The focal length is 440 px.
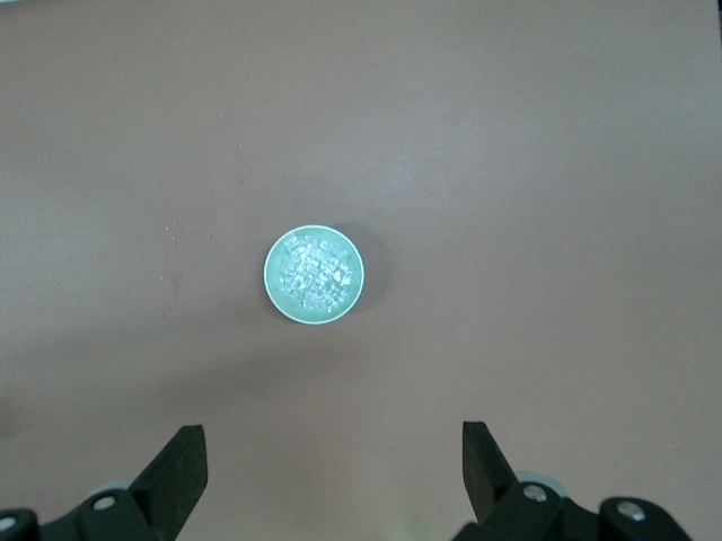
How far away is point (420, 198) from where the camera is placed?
2.087 feet

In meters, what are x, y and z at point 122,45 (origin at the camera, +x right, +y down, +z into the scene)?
(-0.330, -0.311, 0.592)

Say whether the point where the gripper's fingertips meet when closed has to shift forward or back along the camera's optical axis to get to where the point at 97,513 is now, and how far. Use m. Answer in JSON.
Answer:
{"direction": "back", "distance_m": 0.065}

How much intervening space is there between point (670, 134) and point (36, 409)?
103.0 centimetres

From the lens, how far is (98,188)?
2.010ft

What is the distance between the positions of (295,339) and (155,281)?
22.0 centimetres

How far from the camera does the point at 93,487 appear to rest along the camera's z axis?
0.665 m

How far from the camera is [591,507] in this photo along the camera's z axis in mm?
711

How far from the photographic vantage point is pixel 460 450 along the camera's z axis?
687 mm

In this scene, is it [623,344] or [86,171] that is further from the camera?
[623,344]

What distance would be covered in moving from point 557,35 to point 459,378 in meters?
0.521

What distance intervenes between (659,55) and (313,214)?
553 millimetres

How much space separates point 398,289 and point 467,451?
510 millimetres

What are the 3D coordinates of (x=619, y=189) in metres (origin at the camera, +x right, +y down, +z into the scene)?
(0.384, -0.124, 0.648)

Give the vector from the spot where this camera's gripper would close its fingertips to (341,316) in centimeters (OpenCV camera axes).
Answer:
(-2.2, 0.5, 48.7)

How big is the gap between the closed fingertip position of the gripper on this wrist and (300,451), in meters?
0.561

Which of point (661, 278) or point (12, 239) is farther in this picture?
point (661, 278)

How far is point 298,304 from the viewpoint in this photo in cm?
62.1

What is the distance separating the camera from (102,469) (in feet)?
2.171

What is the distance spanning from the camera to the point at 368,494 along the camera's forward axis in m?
0.689

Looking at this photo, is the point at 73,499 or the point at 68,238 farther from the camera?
the point at 73,499

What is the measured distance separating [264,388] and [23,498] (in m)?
0.407

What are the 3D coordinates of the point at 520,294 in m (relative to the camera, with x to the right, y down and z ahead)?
(0.238, 0.034, 0.660)

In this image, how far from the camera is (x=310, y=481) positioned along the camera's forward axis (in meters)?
0.681

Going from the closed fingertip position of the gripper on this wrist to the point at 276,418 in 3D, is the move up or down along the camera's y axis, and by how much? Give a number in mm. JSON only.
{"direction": "down", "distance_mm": 164}
